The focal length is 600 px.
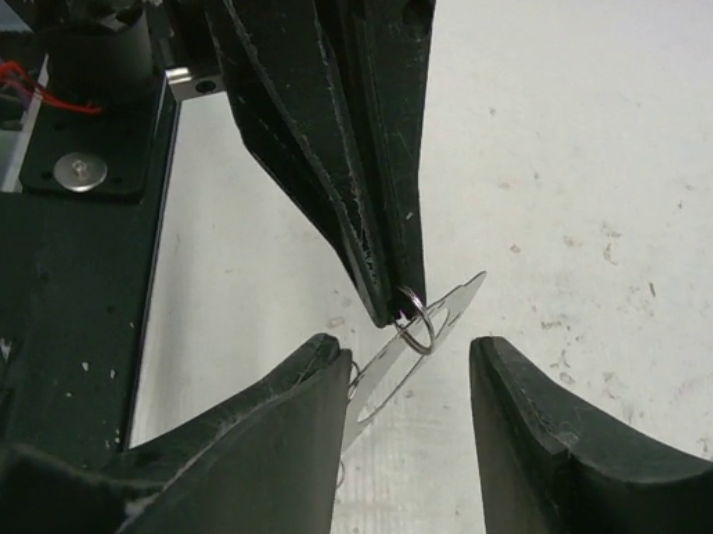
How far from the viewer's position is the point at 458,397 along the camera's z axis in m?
0.36

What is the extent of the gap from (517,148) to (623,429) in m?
0.42

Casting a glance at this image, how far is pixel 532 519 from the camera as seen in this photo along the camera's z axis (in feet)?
0.23

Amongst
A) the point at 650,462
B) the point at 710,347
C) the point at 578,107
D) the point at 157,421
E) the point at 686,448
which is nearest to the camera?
the point at 650,462

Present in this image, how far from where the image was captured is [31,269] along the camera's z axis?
36.2 centimetres

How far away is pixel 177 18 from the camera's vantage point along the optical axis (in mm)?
170

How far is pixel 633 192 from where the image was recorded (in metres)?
0.48

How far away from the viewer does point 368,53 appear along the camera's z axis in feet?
0.45

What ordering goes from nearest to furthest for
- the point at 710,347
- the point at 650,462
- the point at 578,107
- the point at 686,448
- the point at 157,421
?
the point at 650,462 → the point at 157,421 → the point at 686,448 → the point at 710,347 → the point at 578,107

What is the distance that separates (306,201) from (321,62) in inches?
2.09

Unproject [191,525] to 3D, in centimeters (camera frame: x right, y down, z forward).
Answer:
(-1.4, 2.3, 5.5)

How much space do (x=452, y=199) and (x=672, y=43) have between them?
1.150 ft

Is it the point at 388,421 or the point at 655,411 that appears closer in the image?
the point at 388,421

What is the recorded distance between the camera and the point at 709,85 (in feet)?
1.87

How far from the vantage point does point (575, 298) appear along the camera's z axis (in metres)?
0.41

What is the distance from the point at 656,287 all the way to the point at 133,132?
386mm

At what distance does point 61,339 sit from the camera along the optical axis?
0.34m

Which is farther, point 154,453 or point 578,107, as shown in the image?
point 578,107

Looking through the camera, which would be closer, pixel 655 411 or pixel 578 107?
pixel 655 411

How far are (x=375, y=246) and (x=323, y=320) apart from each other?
224mm

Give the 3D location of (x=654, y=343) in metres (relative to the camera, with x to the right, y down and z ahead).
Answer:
(0.210, 0.054, 0.404)

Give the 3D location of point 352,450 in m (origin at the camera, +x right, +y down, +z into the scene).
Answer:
(-0.001, 0.103, 0.337)

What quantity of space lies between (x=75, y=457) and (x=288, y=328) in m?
0.13
